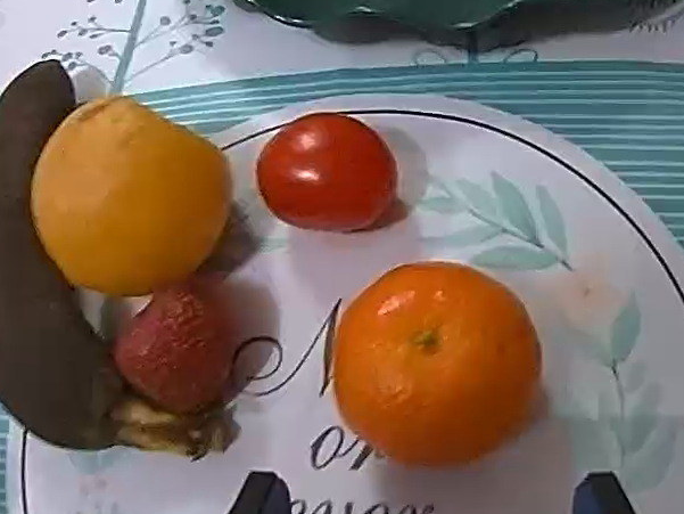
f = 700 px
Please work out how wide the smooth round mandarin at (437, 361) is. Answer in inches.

approximately 1.8 in

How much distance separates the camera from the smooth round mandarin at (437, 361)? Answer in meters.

approximately 0.139 m

